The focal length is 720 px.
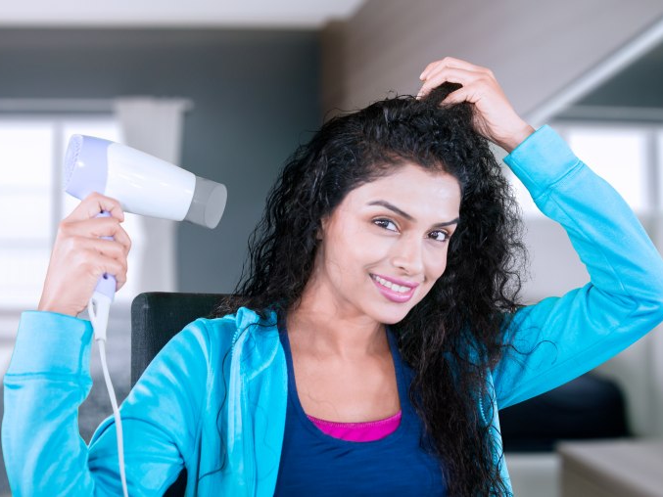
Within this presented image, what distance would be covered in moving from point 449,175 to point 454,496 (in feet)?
1.60

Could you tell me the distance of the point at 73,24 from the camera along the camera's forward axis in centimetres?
523

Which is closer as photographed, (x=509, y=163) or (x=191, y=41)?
(x=509, y=163)

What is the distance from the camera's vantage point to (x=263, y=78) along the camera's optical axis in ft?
17.8

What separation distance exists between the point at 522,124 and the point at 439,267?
0.84 feet

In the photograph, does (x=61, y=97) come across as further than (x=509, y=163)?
Yes

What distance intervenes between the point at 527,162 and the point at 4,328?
4799 mm

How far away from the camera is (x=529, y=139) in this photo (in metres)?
1.07

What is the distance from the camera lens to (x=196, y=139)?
5.34 metres

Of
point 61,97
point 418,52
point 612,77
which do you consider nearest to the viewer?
point 612,77

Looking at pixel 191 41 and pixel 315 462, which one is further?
pixel 191 41

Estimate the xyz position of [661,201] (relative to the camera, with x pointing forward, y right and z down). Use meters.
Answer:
(1.73, 0.80, -0.12)

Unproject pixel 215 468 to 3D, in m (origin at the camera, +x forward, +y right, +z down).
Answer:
(1.02, -0.16, 0.31)

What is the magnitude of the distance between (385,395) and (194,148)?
4.44 m

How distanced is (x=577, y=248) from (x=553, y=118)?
3.66ft

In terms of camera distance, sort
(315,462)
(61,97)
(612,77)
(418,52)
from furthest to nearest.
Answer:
(61,97), (418,52), (612,77), (315,462)

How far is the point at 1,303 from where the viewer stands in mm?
5157

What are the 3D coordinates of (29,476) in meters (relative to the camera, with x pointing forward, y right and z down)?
(0.80, -0.34, 0.26)

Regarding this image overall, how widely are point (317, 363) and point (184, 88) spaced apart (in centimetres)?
454

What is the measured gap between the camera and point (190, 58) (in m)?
5.36

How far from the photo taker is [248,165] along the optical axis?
5.34m

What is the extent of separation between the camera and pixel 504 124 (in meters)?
1.11

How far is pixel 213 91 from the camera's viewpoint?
211 inches
